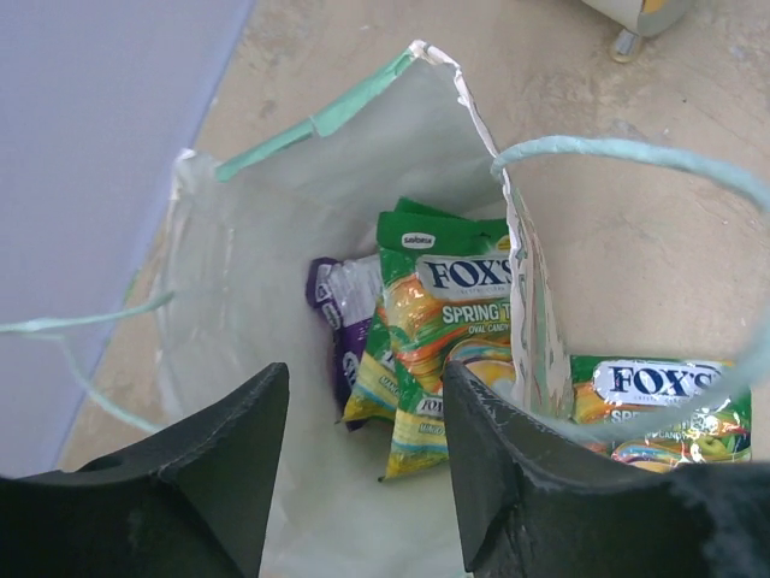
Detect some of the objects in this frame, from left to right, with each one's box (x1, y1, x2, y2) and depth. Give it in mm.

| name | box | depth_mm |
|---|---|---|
| purple candy bag | [306, 255, 383, 413] | 352 |
| green candy bag | [378, 212, 516, 478] | 279 |
| green candy bag | [570, 355, 751, 473] | 360 |

